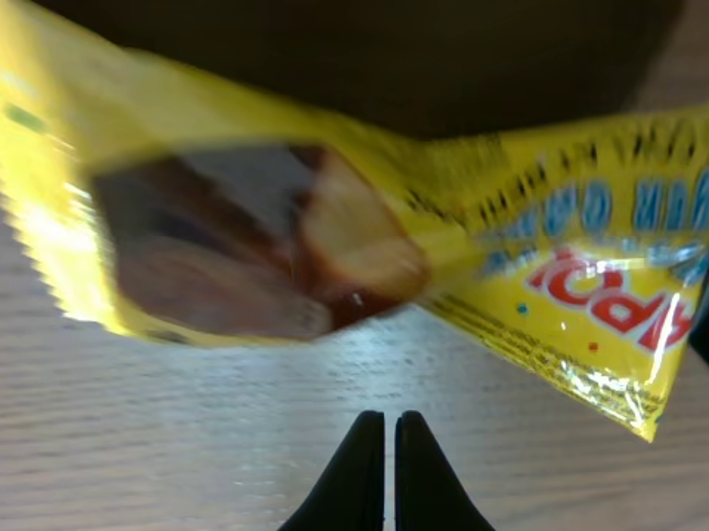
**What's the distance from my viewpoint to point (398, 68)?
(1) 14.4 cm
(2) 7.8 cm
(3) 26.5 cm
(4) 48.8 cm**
2

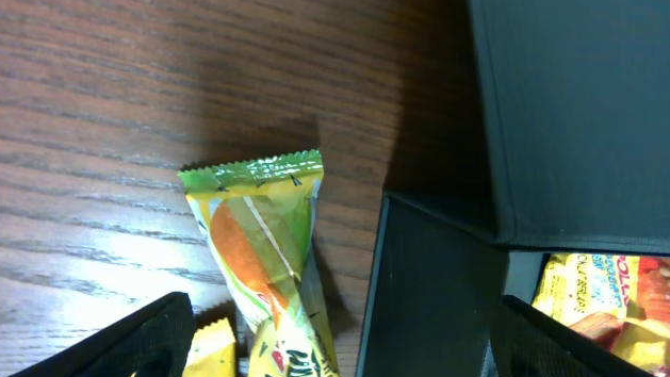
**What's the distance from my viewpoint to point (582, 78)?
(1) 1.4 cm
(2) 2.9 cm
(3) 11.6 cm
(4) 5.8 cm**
3

